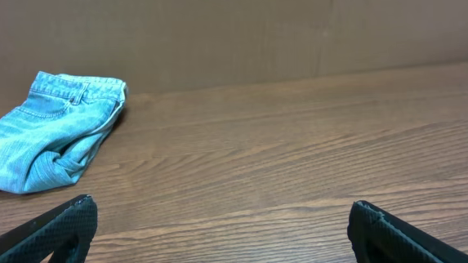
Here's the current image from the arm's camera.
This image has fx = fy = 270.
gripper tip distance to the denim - 339 mm
